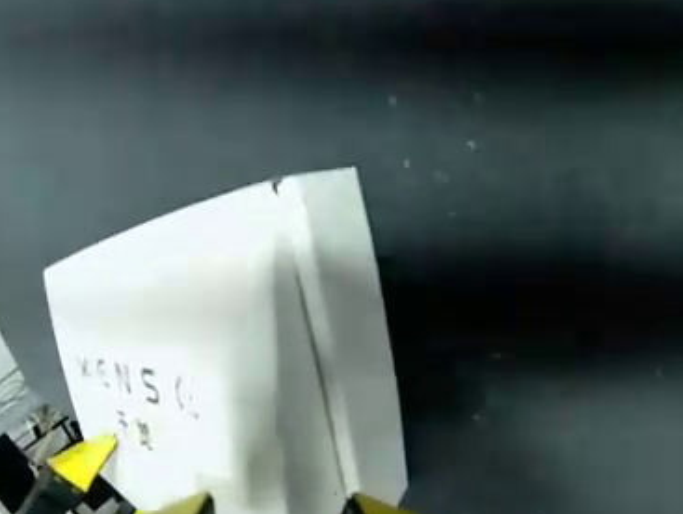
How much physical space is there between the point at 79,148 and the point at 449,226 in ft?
0.716

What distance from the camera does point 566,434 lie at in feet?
0.390

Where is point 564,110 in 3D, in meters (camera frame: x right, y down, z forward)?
(0.066, -0.046, 0.096)

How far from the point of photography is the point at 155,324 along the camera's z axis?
131 millimetres

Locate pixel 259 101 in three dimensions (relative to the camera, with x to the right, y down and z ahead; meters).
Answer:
(-0.028, -0.061, 0.140)

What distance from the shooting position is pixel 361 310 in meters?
0.129

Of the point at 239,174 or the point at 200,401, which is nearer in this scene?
the point at 200,401

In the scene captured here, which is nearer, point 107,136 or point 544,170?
point 544,170

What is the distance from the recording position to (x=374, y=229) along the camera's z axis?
136mm

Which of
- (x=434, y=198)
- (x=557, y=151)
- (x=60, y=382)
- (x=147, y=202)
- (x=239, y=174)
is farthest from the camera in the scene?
(x=60, y=382)

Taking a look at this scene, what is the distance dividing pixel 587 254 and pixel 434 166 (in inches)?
2.15

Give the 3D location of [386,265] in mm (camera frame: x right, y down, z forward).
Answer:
(16, 3, 138)

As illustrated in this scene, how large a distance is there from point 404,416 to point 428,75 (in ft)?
0.420

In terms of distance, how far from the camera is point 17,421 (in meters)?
1.177

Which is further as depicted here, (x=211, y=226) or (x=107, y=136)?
(x=107, y=136)

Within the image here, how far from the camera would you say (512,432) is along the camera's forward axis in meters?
0.130

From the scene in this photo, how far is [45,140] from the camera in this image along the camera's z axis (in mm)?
218

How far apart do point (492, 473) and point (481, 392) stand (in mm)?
42

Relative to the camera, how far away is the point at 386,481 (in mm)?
138

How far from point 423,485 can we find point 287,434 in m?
0.092

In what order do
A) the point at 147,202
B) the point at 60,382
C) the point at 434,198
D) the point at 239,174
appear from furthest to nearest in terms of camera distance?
1. the point at 60,382
2. the point at 147,202
3. the point at 239,174
4. the point at 434,198

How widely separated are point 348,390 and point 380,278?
4.2 centimetres

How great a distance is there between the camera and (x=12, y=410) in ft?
3.830
